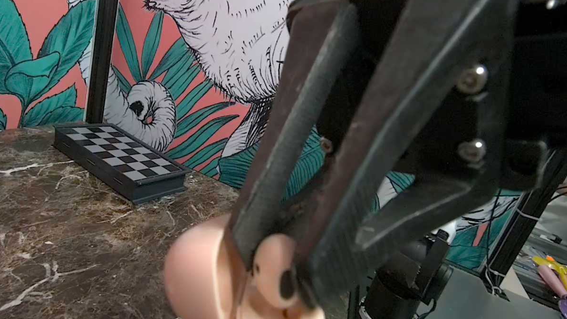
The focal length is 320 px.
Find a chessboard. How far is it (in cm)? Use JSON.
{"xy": [135, 170], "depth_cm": 56.0}
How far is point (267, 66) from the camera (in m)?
0.723
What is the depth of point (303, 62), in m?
0.096
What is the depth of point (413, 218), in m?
0.087
